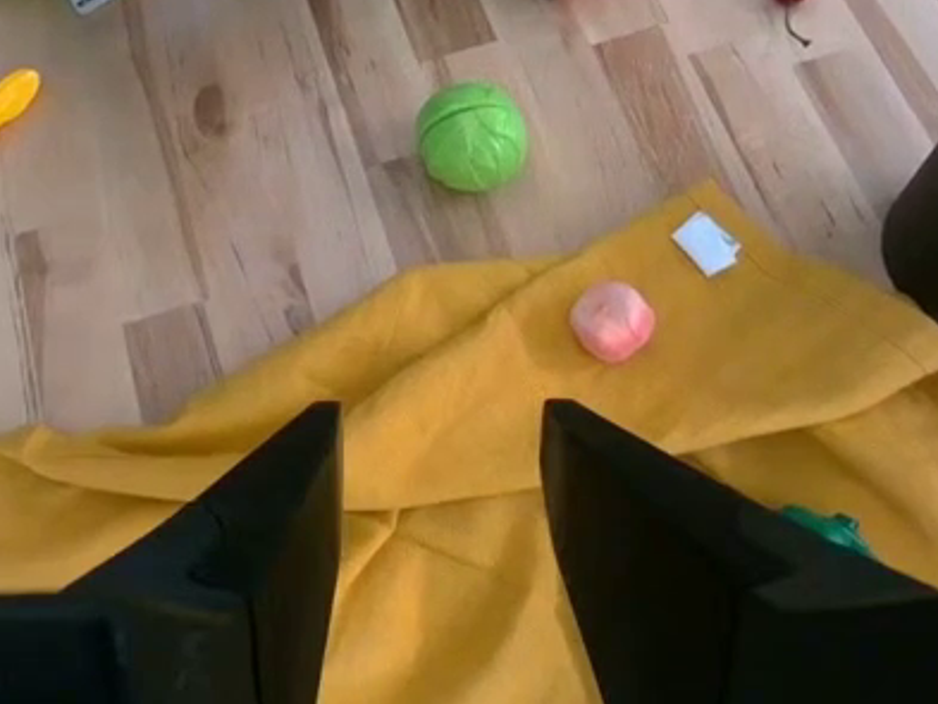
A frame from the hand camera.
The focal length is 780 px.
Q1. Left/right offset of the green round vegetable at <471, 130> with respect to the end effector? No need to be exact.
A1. 30 millimetres to the right

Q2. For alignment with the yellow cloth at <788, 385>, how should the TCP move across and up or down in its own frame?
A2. 153 millimetres to the right, 84 millimetres down

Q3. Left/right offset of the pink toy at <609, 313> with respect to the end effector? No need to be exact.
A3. 83 millimetres to the right

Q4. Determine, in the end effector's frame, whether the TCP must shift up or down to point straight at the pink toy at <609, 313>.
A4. down

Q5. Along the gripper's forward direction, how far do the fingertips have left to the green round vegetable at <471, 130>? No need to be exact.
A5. 253 millimetres

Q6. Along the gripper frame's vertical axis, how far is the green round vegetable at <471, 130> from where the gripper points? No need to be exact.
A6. 5 millimetres up

